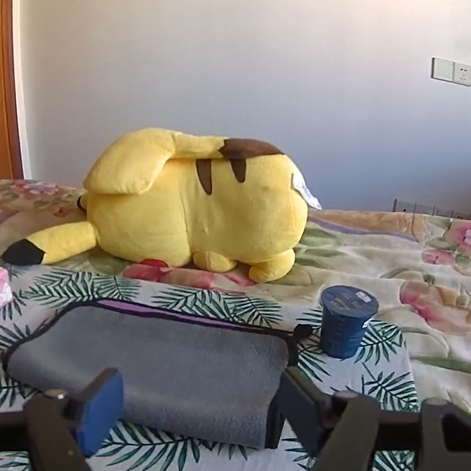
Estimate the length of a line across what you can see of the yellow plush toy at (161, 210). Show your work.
Real span: about 21.8 cm
Edges: (158, 259), (168, 130)
Span in the image = sqrt((168 - 158)^2 + (259 - 130)^2) = 129 px
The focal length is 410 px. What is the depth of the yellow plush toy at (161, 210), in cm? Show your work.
Distance = focal length * real span / span in the image = 410 * 21.8 / 129 = 69.3 cm
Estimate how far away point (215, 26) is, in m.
1.40
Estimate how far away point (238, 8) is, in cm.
133.5
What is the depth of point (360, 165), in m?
1.50
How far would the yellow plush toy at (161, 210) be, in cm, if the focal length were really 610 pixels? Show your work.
Distance = focal length * real span / span in the image = 610 * 21.8 / 129 = 103.1 cm
